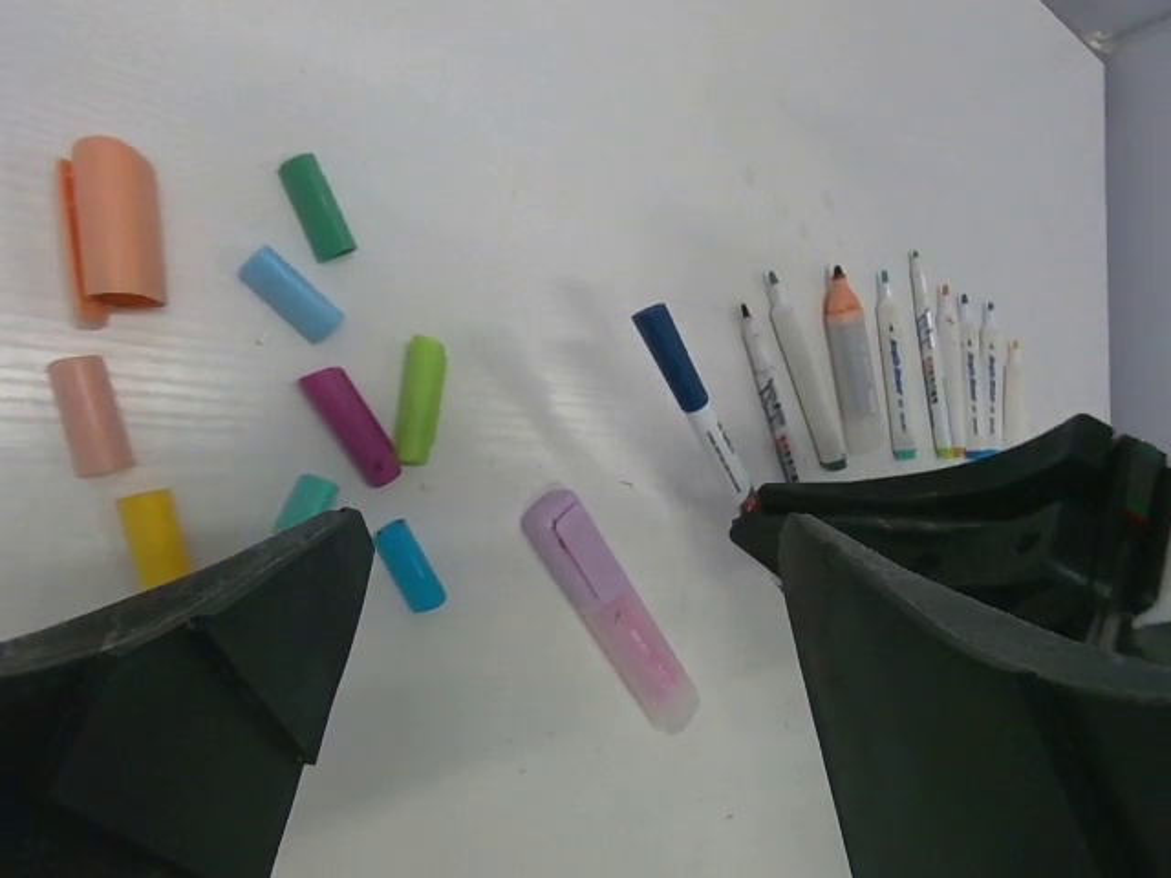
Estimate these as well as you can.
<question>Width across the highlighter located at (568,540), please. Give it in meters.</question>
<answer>0.023 meters wide.</answer>
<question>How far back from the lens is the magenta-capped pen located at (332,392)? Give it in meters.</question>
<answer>I'd estimate 0.217 meters.</answer>
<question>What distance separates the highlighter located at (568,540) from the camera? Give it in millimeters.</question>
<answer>Somewhere near 260 millimeters.</answer>
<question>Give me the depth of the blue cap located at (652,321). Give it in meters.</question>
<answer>0.235 meters, roughly.</answer>
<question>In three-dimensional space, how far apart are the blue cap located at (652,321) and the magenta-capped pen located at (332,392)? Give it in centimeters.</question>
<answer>approx 10.3 centimeters</answer>
